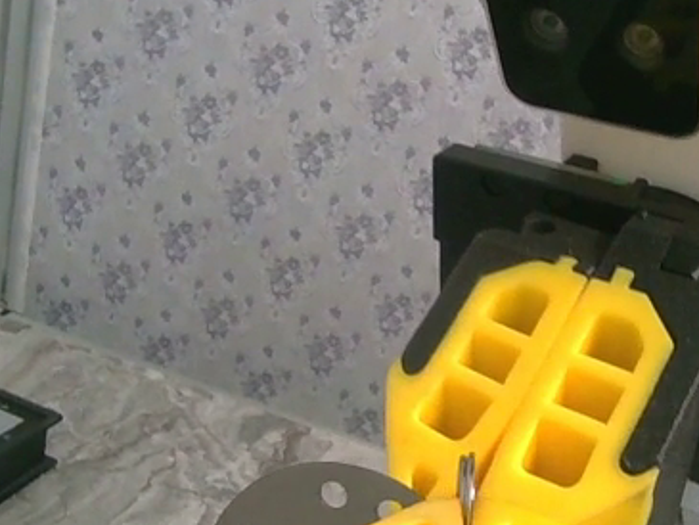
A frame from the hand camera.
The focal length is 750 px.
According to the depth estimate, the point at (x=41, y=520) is 53 cm from the camera.
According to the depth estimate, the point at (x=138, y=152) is 78 cm from the camera.
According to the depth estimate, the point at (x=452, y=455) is 12 cm from the camera.
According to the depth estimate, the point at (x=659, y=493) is 12 cm from the camera.
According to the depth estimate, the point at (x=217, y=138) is 75 cm from the camera.
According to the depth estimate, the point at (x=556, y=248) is 15 cm from the camera.
